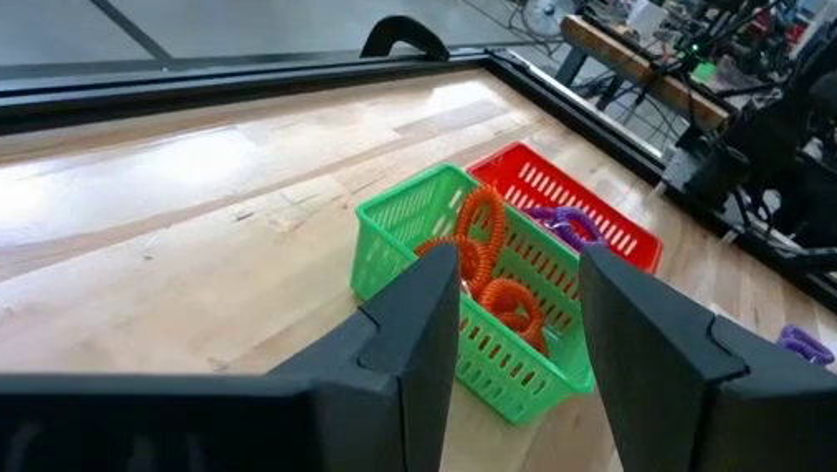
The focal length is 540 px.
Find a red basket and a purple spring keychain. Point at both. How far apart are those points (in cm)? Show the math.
Red basket: at (531, 183), depth ≈ 46.3 cm
Purple spring keychain: at (799, 338), depth ≈ 53.7 cm
Offset across the image ≈ 32.0 cm
Depth offset = 53.7 - 46.3 = 7.4 cm
Straight-line distance = √(offset across the image² + depth offset²) = √(32.0² + 7.4²) = 32.8 cm
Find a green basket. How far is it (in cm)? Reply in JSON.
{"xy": [520, 381], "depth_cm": 27.0}
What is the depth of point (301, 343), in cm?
27.0
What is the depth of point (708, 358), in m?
0.06
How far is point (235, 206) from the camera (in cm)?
32.6
